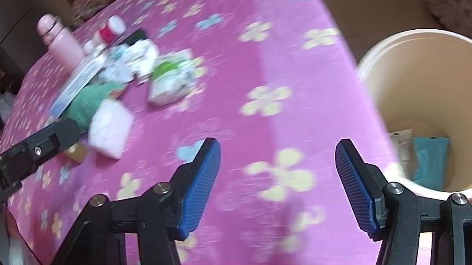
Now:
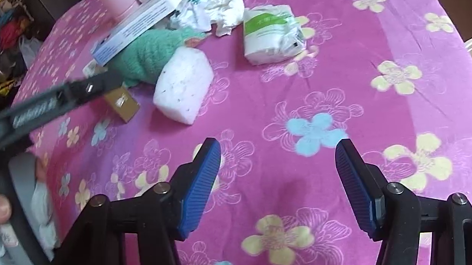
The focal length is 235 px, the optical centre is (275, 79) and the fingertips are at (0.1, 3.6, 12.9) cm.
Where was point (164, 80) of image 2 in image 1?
[93, 126]
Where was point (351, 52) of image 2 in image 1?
[230, 84]
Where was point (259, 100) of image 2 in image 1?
[162, 134]
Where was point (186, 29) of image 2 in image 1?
[110, 83]
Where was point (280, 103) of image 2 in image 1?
[174, 135]
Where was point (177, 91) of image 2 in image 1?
[102, 134]
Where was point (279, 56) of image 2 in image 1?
[173, 97]
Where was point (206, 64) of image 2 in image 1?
[123, 111]
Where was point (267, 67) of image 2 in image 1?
[168, 107]
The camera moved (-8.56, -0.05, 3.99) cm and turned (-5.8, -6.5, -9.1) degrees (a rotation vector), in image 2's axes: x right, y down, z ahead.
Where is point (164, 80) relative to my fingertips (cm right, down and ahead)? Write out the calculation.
Same point in image 1: (93, 126)
Lens distortion: too large to triangulate
Estimated depth ≈ 17.9 cm
Right of the camera ≈ -9.2 cm
Down from the camera ≈ 0.1 cm
Offset = (right, down, depth) − fingertips = (-9.2, 0.1, 17.9) − (0.1, 3.6, 12.9) = (-9.3, -3.5, 5.0) cm
Between the fingers? no
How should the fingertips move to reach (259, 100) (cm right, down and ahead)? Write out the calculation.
Same point in image 1: (162, 134)
Lens distortion: too large to triangulate
Estimated depth ≈ 19.6 cm
Right of the camera = (x − centre x) × depth ÷ focal length = (259 − 275) × 19.6 ÷ 235 = -1.3 cm
Down from the camera = (y − centre y) × depth ÷ focal length = (100 − 79) × 19.6 ÷ 235 = 1.8 cm
Offset = (right, down, depth) − fingertips = (-1.3, 1.8, 19.6) − (0.1, 3.6, 12.9) = (-1.4, -1.8, 6.7) cm
Between the fingers? no
